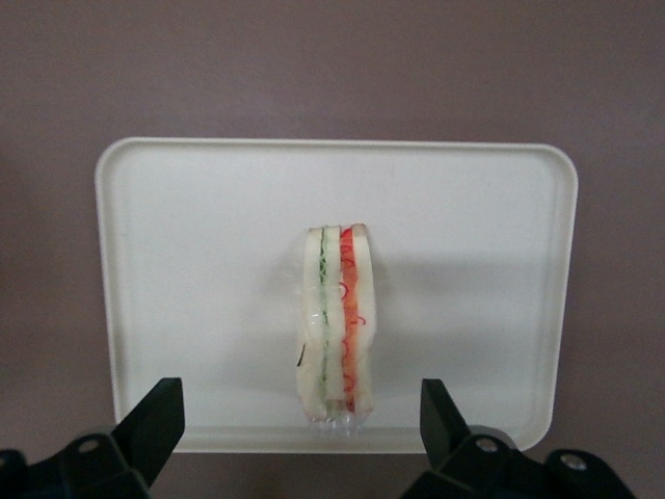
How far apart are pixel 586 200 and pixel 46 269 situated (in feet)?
1.470

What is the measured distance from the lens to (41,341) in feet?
1.123

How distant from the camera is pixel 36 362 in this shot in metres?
0.345

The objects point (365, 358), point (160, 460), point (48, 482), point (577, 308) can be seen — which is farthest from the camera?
point (577, 308)

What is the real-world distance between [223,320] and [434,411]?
0.248 metres

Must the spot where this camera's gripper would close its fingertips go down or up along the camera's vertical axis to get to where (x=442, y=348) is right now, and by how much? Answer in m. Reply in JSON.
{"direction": "down", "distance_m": 0.027}

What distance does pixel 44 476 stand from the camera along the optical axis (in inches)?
3.91

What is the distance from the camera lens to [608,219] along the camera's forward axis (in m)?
0.327

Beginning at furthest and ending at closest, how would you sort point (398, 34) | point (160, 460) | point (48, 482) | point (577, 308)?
point (577, 308) → point (398, 34) → point (160, 460) → point (48, 482)

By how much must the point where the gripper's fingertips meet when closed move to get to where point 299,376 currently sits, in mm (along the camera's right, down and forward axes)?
(-13, 35, 124)

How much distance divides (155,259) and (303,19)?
222 millimetres

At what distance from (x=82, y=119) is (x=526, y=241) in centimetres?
36.8

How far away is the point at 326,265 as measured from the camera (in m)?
0.287

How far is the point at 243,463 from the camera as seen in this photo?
362 millimetres

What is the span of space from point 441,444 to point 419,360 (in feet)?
0.760

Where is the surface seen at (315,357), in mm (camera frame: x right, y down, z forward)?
(-14, 70, 277)

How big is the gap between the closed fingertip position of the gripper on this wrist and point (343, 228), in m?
0.179

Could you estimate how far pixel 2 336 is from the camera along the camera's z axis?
34.1 cm

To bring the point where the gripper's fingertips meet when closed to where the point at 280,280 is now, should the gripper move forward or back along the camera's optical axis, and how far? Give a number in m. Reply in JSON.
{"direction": "forward", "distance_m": 0.170}

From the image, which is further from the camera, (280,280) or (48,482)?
(280,280)

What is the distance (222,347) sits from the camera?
1.125ft

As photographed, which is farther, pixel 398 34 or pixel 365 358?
pixel 398 34

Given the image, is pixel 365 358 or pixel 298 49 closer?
pixel 365 358

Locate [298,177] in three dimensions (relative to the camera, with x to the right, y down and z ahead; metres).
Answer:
(-0.029, -0.062, 0.320)

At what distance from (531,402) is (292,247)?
248 mm

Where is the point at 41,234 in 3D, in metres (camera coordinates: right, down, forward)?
(-0.241, -0.017, 0.328)

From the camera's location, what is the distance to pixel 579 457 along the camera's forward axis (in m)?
0.095
